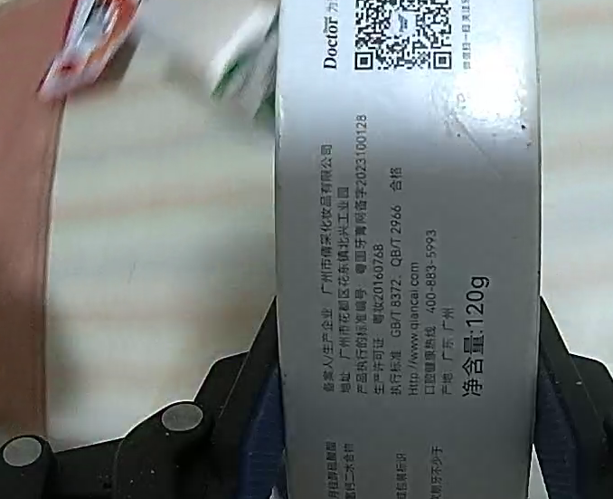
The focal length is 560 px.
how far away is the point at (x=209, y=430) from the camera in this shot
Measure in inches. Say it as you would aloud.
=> three inches
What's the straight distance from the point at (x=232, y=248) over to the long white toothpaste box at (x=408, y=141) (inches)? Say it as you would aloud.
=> eight inches
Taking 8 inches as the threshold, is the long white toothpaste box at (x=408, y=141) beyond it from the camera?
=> no
